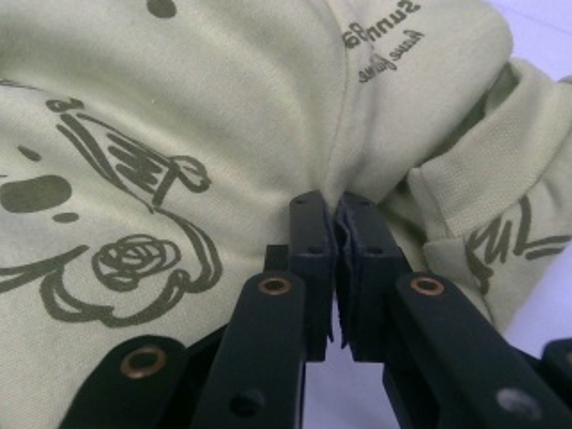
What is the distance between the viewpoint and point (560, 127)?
0.112 metres

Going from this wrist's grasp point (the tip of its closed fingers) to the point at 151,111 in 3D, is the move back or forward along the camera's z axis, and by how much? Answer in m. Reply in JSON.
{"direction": "forward", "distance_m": 0.020}

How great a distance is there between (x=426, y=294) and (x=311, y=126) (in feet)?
0.234

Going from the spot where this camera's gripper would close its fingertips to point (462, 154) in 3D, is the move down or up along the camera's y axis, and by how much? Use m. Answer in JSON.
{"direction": "up", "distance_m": 0.023}

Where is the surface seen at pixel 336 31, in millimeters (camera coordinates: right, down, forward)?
(17, -61, 128)

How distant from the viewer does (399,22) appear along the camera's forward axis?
4.92 inches

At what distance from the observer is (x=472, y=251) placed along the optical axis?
0.330 ft

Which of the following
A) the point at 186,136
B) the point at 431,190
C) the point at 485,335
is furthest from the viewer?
the point at 186,136

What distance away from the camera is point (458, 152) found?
0.351 ft

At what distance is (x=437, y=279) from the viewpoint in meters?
0.076

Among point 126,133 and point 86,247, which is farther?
point 126,133

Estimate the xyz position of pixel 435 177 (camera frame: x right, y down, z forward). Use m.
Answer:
(0.041, -0.010, 0.106)

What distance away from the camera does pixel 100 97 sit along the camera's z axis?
136mm

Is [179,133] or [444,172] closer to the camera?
[444,172]

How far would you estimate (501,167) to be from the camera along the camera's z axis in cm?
10.7

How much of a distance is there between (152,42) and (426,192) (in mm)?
100

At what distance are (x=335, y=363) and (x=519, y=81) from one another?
0.333ft

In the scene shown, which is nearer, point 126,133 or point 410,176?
point 410,176

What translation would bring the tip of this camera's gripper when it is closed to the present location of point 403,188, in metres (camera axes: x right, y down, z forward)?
(0.025, -0.015, 0.012)

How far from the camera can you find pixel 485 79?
0.384ft

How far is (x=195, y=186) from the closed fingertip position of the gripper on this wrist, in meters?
0.045

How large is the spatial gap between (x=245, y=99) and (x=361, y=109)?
1.44 inches

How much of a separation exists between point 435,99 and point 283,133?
0.048 meters

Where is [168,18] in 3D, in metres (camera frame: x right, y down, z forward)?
(-0.040, -0.066, 0.132)

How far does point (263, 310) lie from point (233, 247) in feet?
0.160

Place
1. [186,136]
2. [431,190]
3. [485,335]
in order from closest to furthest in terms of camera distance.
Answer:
[485,335], [431,190], [186,136]

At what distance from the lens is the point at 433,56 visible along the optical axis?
124mm
